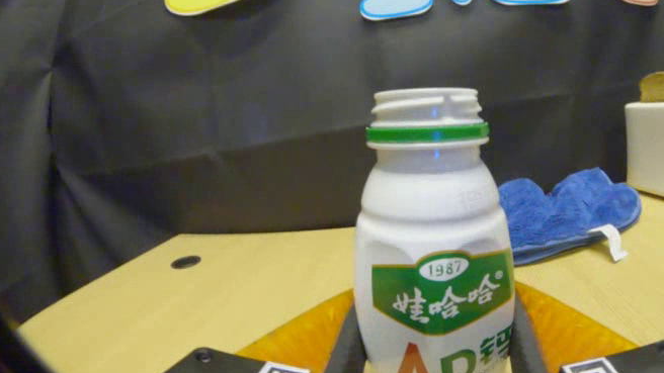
Question: Depth of the wooden table at (186, 304) from the viewer (cm)? Leave out the unit.
Answer: 36.9

Question: How far does the camera sit from the point at (320, 84) (cm)? Leave out the unit.
Answer: 50.6

Question: Distance from the point at (408, 161) to the wooden table at (186, 304) (cm)? Leave out the unit.
Answer: 40.3

Question: The point at (173, 183) vs the point at (624, 296), which is nearer the lens?
Answer: point at (624, 296)

Question: Tell me how far into the scene the point at (630, 111) sits, measured from the camera. I need it in cm. Leave out the unit.
Answer: 33.4

